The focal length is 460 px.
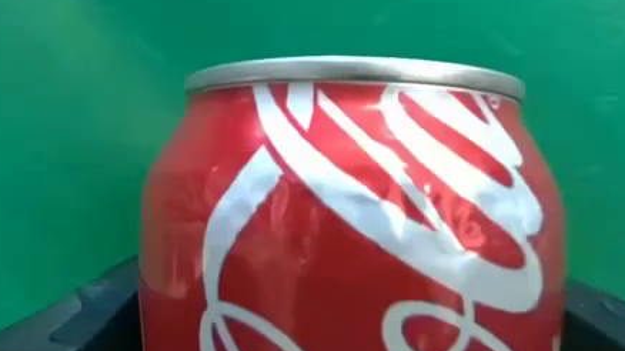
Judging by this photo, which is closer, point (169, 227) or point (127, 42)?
point (169, 227)

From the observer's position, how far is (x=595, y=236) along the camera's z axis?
4.42 inches

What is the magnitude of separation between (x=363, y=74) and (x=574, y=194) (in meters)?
0.072

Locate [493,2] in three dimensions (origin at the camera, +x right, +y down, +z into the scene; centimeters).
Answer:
(4.1, -4.0, 10.8)

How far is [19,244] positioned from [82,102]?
3.8 centimetres

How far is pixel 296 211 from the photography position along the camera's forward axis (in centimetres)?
6.1

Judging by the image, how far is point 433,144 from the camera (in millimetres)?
65

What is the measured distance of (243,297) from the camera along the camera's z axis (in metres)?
0.061

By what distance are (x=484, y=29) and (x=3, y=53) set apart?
0.115 metres

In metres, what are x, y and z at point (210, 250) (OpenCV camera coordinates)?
(-0.014, 0.010, 0.063)

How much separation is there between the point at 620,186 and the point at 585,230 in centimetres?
1.3

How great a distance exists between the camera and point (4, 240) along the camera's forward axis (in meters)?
0.108

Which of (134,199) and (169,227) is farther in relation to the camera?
(134,199)

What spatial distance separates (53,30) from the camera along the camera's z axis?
0.107m

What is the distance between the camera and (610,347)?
0.066 metres

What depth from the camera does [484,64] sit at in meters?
0.108

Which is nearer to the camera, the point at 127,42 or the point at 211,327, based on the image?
the point at 211,327

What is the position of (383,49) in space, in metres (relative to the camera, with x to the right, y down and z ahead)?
(0.016, -0.029, 0.108)

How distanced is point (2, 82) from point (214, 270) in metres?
0.085

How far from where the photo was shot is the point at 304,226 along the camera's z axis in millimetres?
61
